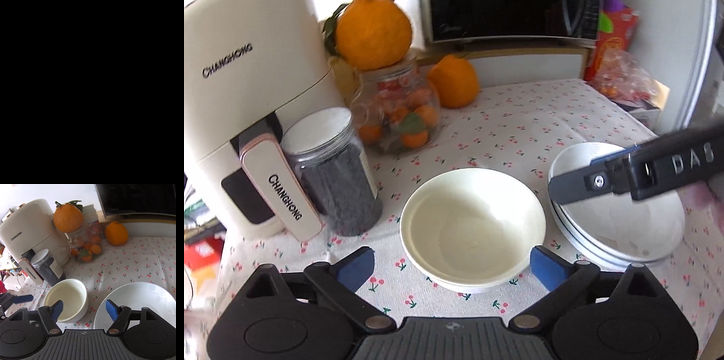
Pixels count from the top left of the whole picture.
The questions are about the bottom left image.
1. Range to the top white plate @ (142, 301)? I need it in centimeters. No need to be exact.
20 cm
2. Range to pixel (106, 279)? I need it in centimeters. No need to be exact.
29 cm
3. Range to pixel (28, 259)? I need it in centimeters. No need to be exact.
28 cm
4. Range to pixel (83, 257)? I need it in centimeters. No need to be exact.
35 cm
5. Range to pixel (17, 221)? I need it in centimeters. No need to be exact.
23 cm
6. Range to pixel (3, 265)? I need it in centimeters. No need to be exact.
103 cm
